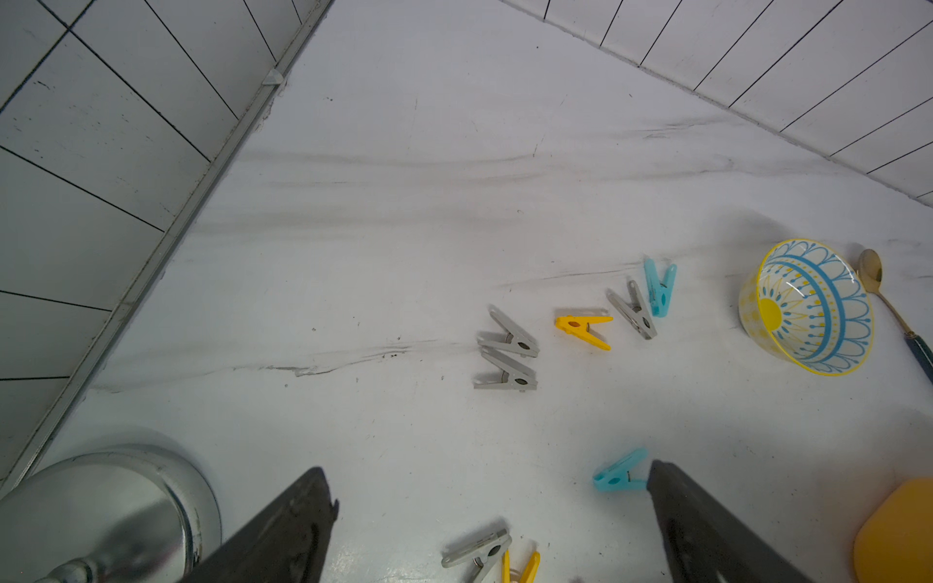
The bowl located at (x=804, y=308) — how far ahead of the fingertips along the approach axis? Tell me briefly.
The bowl is 23.5 cm ahead.

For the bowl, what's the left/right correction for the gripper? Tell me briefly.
Roughly 34.0 cm to the right.

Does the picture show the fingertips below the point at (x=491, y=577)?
No.

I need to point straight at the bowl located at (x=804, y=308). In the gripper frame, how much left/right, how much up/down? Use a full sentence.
Move the gripper 34.0 cm to the right and 8.0 cm down.

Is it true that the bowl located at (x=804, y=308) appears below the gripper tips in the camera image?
No.

